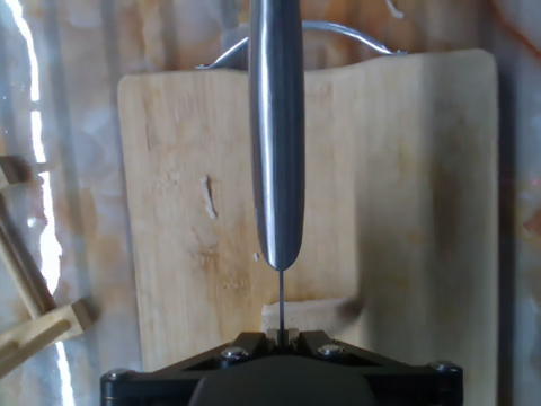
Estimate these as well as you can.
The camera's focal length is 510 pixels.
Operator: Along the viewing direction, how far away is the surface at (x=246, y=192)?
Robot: Roughly 32.8 cm.
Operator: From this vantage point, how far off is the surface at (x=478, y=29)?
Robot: The camera is 31.0 cm from the surface at (x=478, y=29).
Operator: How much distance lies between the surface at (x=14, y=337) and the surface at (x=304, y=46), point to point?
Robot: About 28.7 cm.
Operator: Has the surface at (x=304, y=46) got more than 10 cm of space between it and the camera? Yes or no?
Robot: Yes
